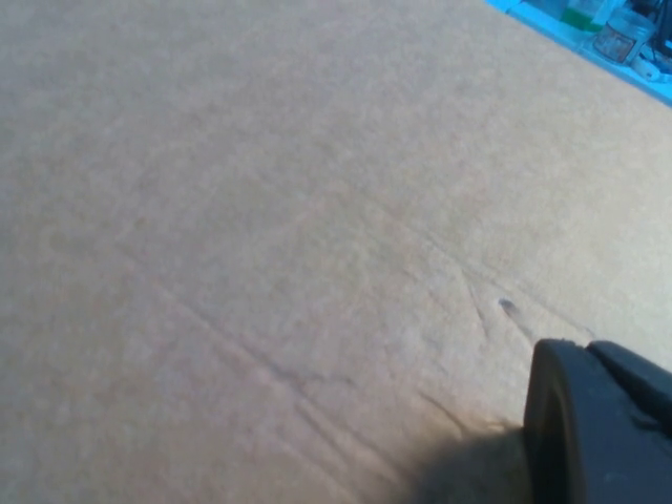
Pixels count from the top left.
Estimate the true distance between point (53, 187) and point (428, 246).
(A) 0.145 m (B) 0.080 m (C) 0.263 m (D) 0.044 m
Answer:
B
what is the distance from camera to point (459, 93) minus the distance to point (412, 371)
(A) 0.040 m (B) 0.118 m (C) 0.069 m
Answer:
C
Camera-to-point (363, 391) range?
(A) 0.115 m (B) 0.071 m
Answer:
A
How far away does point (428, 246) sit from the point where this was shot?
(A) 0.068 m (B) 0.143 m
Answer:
B
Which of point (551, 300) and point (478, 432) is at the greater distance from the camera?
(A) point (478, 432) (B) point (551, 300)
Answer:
B
